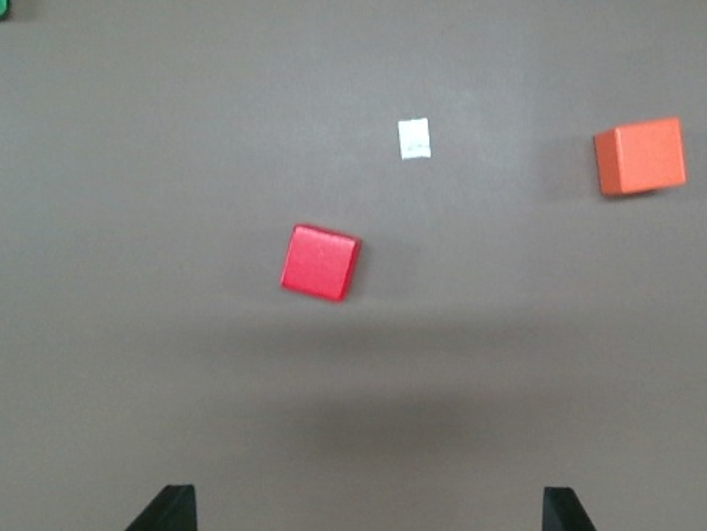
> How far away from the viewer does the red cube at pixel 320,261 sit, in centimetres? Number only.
44.7
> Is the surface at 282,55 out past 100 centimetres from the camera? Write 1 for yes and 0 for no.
0
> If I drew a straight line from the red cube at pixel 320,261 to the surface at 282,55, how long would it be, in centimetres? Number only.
17.3
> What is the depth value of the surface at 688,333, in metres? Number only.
0.474
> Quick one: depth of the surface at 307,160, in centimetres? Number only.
48.8
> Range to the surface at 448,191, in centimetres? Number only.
48.1
